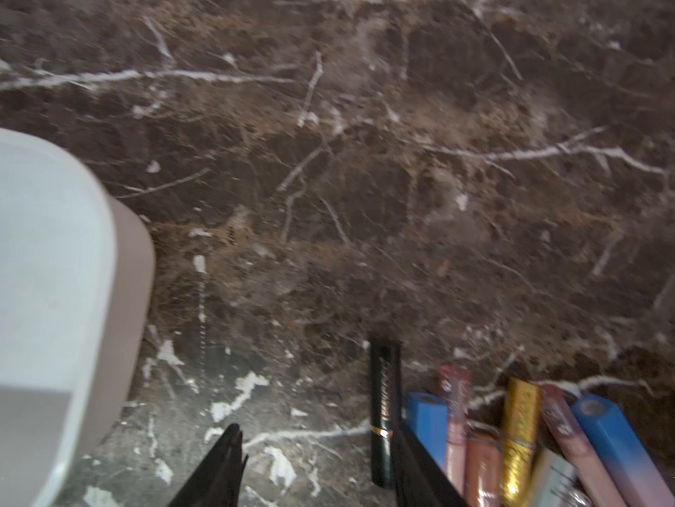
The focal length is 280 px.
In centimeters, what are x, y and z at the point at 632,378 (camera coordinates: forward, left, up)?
(22.8, -21.7, -8.6)

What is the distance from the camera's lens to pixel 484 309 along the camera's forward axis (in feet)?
0.697

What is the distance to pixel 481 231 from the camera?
217mm

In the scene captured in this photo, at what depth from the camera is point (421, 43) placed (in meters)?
0.224

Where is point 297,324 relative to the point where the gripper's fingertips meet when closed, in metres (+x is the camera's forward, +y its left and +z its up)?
(0.094, 0.020, 0.007)

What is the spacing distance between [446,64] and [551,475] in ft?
0.900

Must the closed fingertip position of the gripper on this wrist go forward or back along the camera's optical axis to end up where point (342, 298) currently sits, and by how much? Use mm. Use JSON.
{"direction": "forward", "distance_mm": 101}

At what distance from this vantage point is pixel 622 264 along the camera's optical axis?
0.234 metres

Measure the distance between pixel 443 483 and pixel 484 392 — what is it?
0.548 feet

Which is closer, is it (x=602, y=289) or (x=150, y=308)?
(x=150, y=308)

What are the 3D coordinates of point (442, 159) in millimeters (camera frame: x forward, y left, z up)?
(217, -76, 65)

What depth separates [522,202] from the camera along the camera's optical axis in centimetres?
22.5

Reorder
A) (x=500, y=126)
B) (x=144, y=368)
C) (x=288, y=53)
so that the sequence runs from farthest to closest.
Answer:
(x=500, y=126), (x=288, y=53), (x=144, y=368)

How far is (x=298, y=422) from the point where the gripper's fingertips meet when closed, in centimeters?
10.4

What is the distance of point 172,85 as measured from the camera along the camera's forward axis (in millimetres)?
189

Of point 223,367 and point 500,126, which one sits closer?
point 223,367

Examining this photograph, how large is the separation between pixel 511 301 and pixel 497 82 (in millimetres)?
156

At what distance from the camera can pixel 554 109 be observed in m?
0.237

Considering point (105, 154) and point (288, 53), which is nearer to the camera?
point (105, 154)

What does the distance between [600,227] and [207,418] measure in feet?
1.023

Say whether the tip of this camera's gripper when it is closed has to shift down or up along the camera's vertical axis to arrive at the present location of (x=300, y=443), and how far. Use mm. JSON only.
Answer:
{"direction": "down", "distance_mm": 64}

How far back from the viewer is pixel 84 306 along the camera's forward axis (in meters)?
0.163

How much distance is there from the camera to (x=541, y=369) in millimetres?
216

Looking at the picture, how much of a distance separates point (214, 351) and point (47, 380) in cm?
9.7

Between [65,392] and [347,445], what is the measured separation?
0.176 meters

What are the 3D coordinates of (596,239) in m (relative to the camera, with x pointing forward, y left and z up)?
(0.232, -0.195, 0.010)

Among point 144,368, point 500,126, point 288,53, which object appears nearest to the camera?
point 144,368
